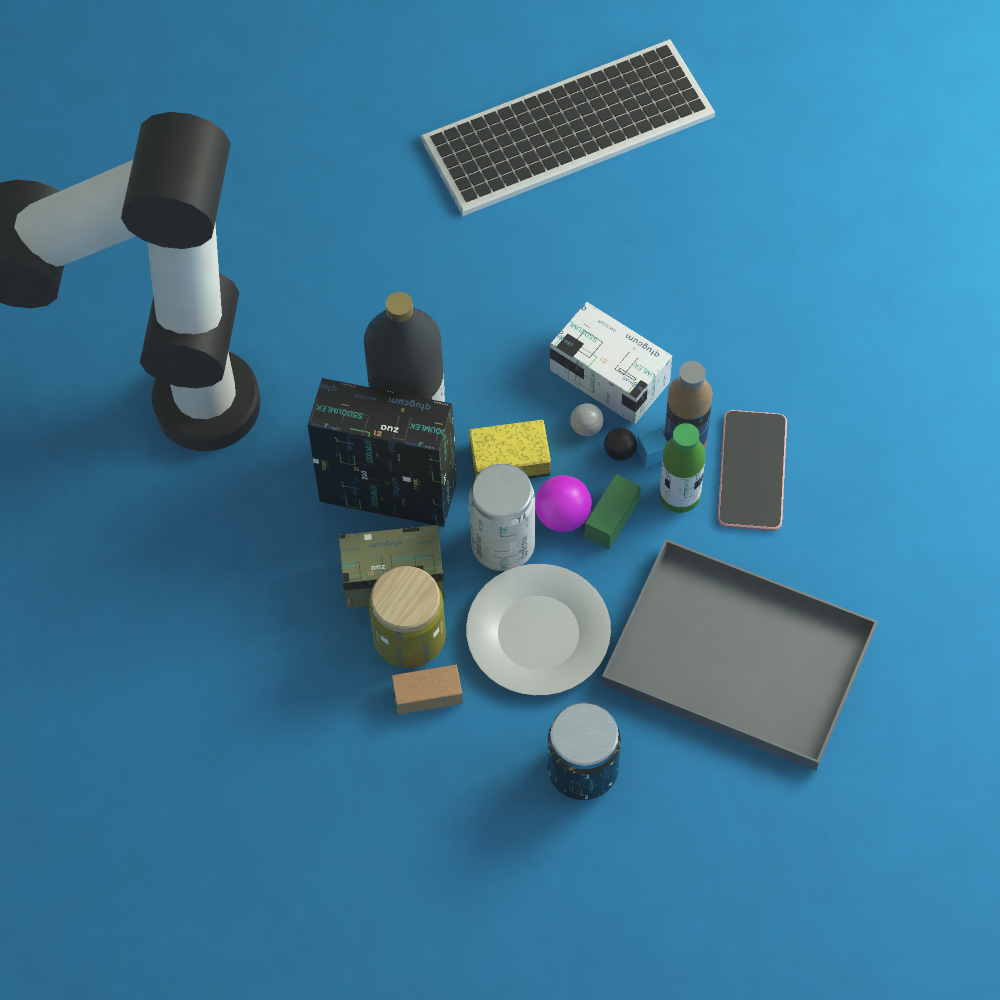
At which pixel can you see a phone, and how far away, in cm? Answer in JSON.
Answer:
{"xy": [752, 470], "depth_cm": 314.9}

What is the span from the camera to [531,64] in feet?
11.286

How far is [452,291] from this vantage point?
3281 millimetres

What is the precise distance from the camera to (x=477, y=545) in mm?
3067

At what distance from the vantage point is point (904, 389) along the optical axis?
3.208m

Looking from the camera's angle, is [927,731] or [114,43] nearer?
[927,731]

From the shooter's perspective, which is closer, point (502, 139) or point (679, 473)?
point (679, 473)

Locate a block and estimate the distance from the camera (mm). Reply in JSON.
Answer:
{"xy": [612, 511], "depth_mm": 3093}

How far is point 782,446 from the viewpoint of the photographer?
316.4 cm

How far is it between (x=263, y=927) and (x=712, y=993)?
49.9cm

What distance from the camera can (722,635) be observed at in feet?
10.026

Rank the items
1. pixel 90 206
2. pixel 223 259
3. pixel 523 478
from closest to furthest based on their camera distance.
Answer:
pixel 90 206 < pixel 523 478 < pixel 223 259

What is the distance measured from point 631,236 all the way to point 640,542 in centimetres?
43.1

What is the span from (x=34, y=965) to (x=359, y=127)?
1164mm

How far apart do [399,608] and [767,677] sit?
0.436 metres

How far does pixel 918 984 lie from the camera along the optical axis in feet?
9.397

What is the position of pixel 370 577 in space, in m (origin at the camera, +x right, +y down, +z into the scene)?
(-0.149, 0.089, 3.021)

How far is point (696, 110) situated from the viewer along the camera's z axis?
3382mm

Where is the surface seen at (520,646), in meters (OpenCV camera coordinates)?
(0.024, 0.170, 3.052)
